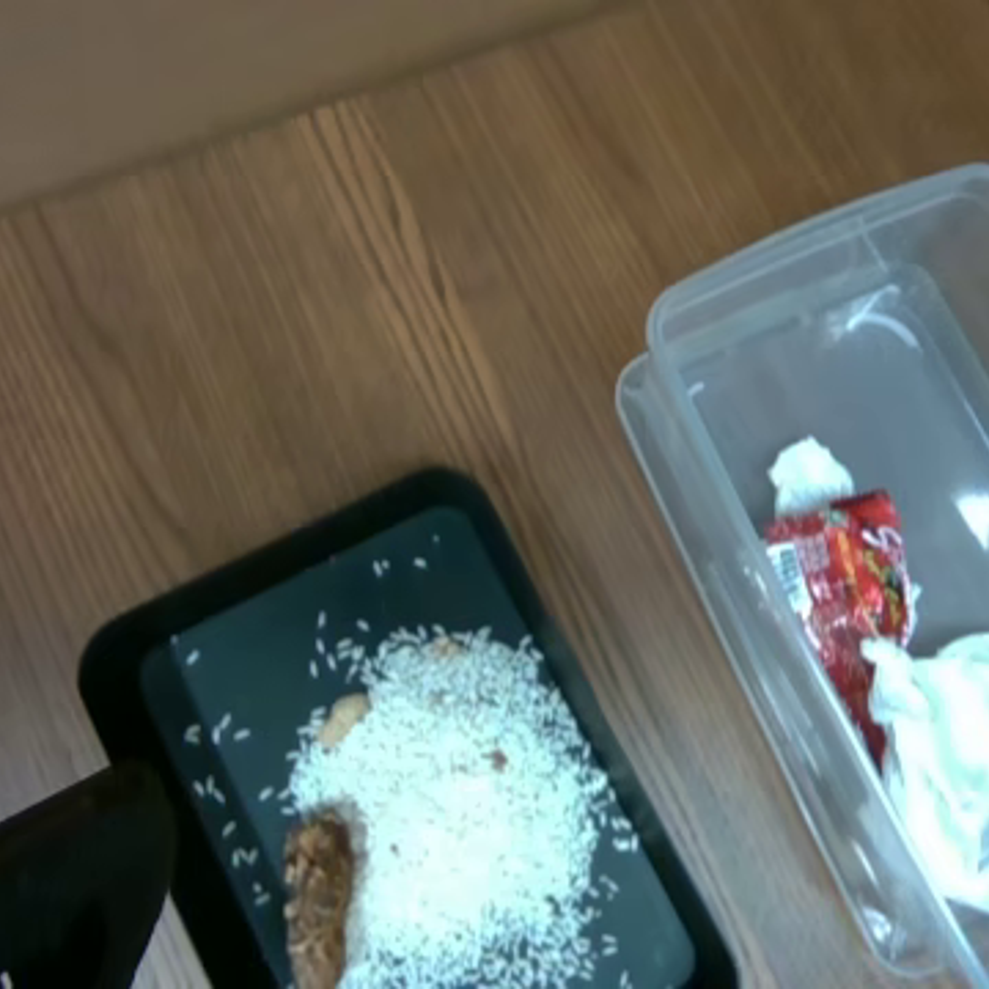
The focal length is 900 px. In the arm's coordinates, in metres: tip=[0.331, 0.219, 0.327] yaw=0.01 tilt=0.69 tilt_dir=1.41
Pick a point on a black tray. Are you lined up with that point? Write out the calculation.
Black tray: at (204, 657)
Going straight down, the gripper lands at: (497, 726)
Error right in the picture ≈ -0.133 m
Error up in the picture ≈ 0.028 m
Picture right, in the arm's axes = (cos(yaw), sin(yaw)) = (cos(0.01), sin(0.01)) = (1.000, 0.010)
Picture up, in the arm's axes = (-sin(yaw), cos(yaw)) = (-0.010, 1.000)
Move = error right × picture right + error up × picture up = -0.133 × (1.000, 0.010) + 0.028 × (-0.010, 1.000) = (-0.133, 0.027) m
Goal = tip + move = (0.331, 0.219) + (-0.133, 0.027) = (0.198, 0.246) m
Length of the move = √((-0.133)² + 0.027²) = 0.136 m
Lined up (within 0.02 m)? 0.136 ≥ 0.02, so no
